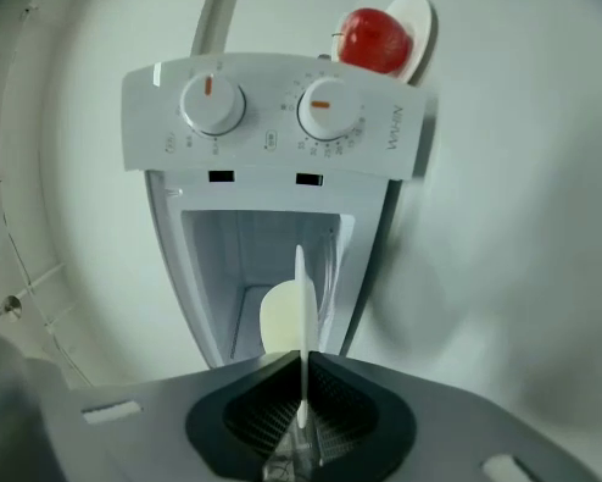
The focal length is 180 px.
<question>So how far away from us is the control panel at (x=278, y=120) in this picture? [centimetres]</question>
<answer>Around 12.1 cm</answer>
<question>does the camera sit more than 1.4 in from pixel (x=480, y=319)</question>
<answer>Yep</answer>
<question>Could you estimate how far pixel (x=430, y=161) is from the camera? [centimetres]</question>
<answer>Around 14.2 cm</answer>
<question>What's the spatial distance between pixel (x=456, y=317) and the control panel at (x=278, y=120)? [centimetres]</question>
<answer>Around 19.4 cm</answer>
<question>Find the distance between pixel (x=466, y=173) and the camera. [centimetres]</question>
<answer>Around 10.5 cm</answer>
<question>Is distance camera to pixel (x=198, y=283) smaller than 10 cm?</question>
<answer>Nope</answer>
